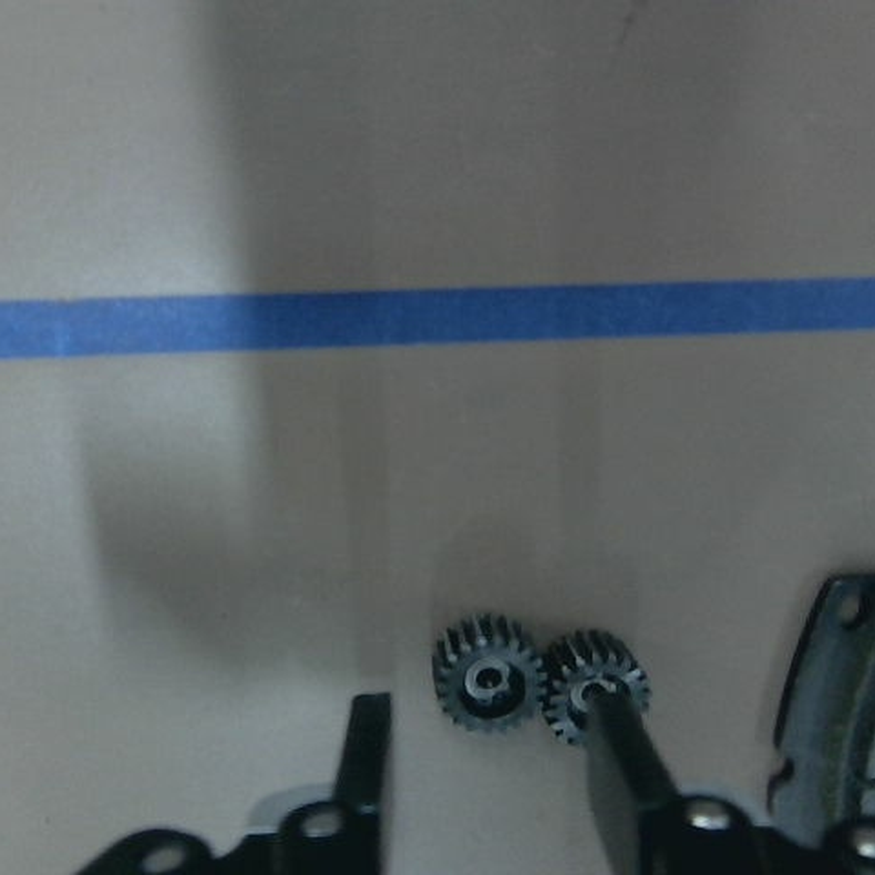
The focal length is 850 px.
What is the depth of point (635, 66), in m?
0.166
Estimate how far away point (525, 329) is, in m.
0.176
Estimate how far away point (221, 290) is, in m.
0.172
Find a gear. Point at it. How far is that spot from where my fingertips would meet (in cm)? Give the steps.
Where the fingertips would meet: pixel (489, 744), depth: about 16.0 cm
Gear: pixel (485, 664), depth: about 18.2 cm
Ahead = object depth - fingertip depth = 18.2 - 16.0 = 2.2 cm
Right of the fingertips: about 0.1 cm
Down from the fingertips: about -0.9 cm
Distance = sqrt(ahead^2 + right^2 + down^2) = sqrt(2.2^2 + 0.1^2 + (-0.9)^2) = 2.4 cm
